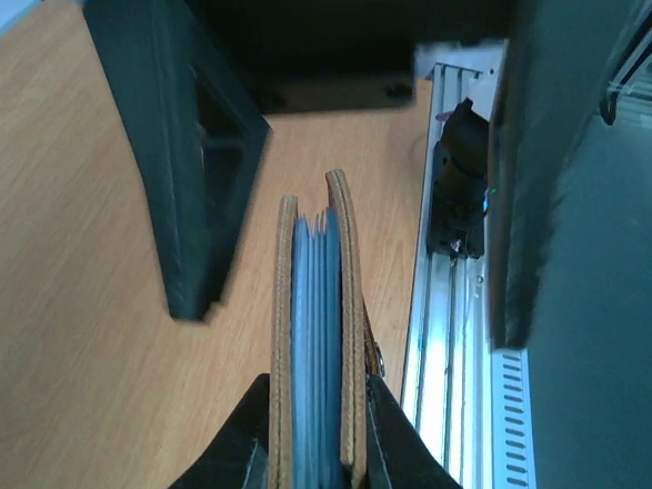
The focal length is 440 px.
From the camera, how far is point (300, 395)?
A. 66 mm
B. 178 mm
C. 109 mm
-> A
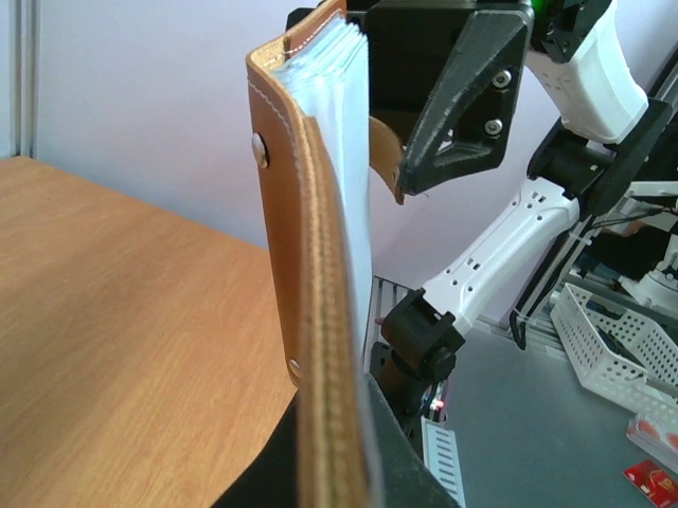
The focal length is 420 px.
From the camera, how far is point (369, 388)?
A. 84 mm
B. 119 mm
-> A
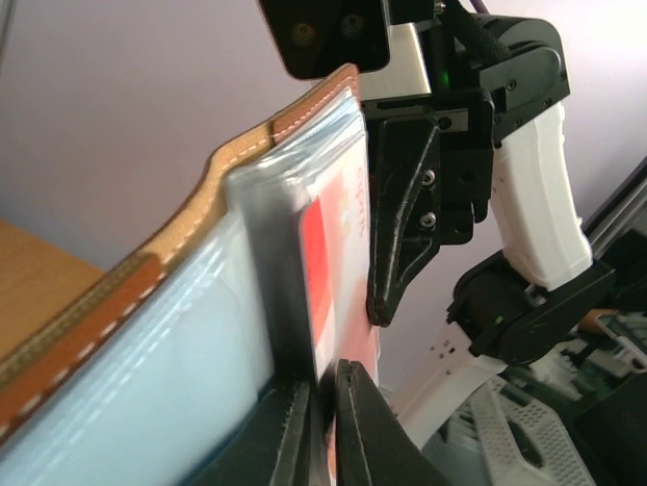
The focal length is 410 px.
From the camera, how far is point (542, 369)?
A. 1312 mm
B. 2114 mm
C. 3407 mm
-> A
